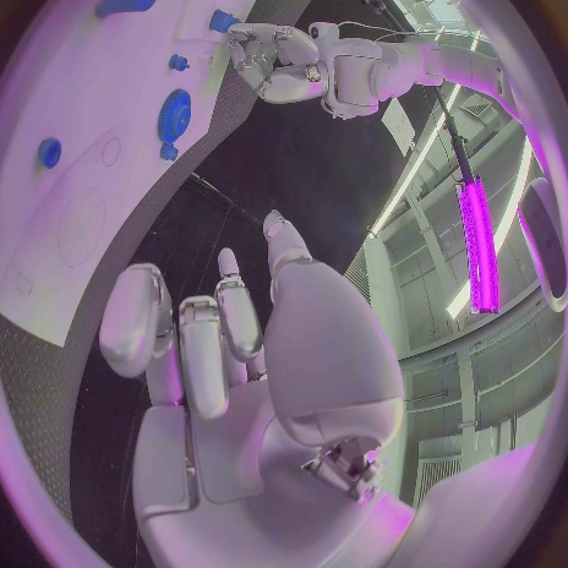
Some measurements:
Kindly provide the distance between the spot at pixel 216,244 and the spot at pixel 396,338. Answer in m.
It comes to 2.43 metres.
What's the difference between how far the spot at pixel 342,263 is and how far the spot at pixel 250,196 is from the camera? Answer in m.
Depth difference is 0.29 metres.
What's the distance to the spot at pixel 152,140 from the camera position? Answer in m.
The depth is 0.13 metres.
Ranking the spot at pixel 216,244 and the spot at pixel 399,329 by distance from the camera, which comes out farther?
My answer is the spot at pixel 399,329.
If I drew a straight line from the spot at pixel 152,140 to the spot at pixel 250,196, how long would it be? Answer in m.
Roughly 0.91 metres.
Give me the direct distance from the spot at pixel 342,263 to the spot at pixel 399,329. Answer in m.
About 1.74 metres apart.
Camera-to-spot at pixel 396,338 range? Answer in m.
2.01 metres, roughly.
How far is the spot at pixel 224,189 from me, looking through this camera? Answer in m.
Looks like 0.94 metres.
